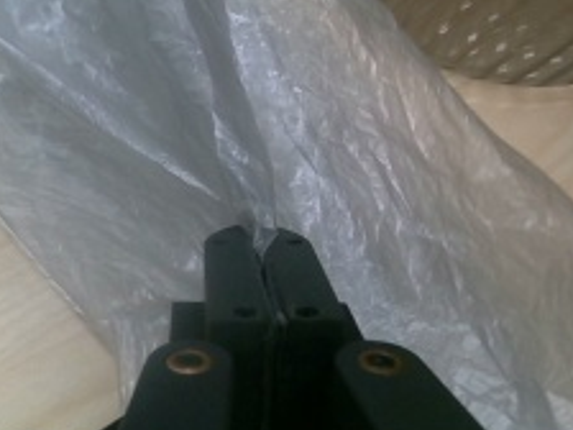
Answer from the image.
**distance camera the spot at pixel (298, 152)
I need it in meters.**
Close to 0.143 m.

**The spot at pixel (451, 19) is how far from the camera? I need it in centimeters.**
Close to 20.4 cm.

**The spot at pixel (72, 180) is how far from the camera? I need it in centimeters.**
It's roughly 13.6 cm from the lens.

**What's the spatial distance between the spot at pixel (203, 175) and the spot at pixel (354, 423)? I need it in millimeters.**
I'd say 78 mm.

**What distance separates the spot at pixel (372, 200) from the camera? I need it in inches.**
About 5.8 in.

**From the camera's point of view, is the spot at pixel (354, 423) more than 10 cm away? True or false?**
False.

